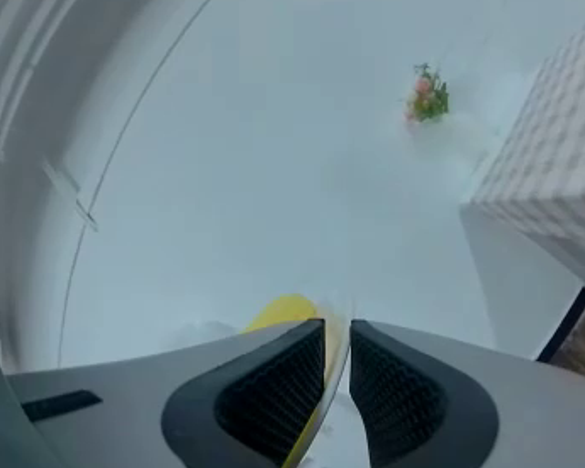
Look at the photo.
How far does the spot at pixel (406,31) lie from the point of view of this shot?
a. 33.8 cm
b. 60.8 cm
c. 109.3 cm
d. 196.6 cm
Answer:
b
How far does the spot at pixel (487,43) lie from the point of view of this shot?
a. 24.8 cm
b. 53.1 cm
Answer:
b
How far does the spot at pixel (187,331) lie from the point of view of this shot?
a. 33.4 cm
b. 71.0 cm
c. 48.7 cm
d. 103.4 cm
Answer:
d
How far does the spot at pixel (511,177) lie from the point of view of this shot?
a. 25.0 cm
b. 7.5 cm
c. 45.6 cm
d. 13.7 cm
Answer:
c
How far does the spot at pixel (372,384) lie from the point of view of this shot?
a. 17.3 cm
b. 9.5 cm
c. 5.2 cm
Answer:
b
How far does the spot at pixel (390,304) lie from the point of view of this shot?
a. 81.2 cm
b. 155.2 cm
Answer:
a
